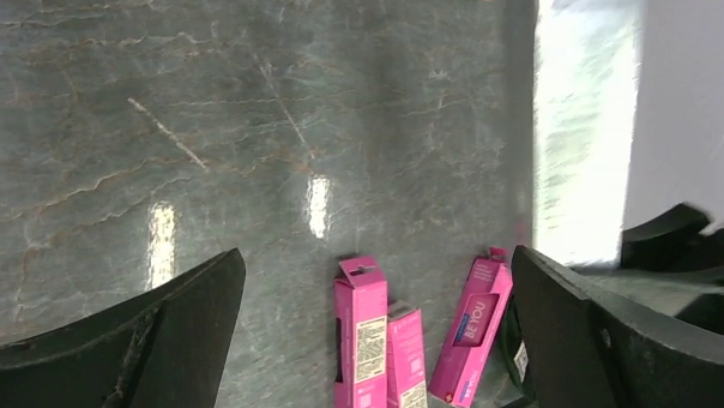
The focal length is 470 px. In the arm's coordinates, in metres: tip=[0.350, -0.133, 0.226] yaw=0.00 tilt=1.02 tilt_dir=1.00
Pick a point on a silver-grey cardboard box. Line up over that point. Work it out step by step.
Silver-grey cardboard box: at (587, 93)
Going straight down, the gripper lands at: (165, 210)
Gap right in the picture ≈ 0.096 m
Gap up in the picture ≈ 0.059 m
Picture right, in the arm's axes = (cos(yaw), sin(yaw)) = (cos(0.00), sin(0.00)) = (1.000, 0.000)
Picture up, in the arm's axes = (-sin(yaw), cos(yaw)) = (0.000, 1.000)
Move = gap right · picture right + gap up · picture up = 0.096 · (1.000, 0.000) + 0.059 · (0.000, 1.000) = (0.096, 0.059) m
Target = tip + move = (0.350, -0.133) + (0.096, 0.059) = (0.446, -0.074) m
Distance to move = √(0.096² + 0.059²) = 0.113 m
Lined up before moving (within 0.02 m)? 0.113 ≥ 0.02, so no
